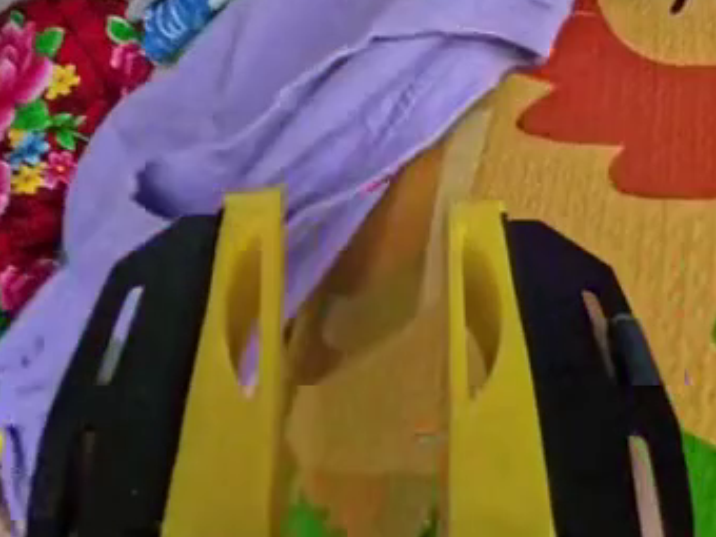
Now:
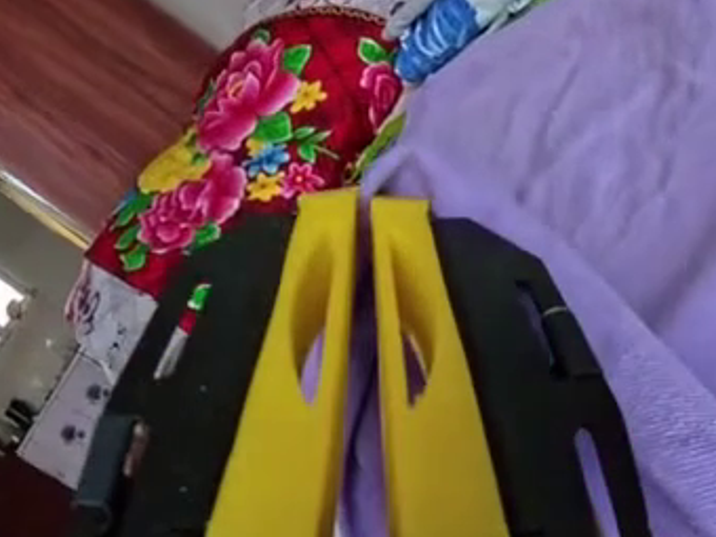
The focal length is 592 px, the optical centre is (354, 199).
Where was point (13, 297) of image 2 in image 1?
out of view
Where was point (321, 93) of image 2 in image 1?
[74, 77]
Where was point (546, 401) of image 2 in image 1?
on the gripper
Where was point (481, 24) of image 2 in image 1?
[214, 7]
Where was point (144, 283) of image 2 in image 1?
out of view
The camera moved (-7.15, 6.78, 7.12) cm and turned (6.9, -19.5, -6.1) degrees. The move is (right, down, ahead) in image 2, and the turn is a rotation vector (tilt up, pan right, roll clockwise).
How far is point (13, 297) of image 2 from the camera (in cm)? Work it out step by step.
Same point in image 1: out of view, so can't triangulate
Estimated depth ~ 465.6 cm
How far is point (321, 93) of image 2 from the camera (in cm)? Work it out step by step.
Same point in image 1: (74, 77)
Lens distortion: too large to triangulate
Estimated depth ~ 115.6 cm
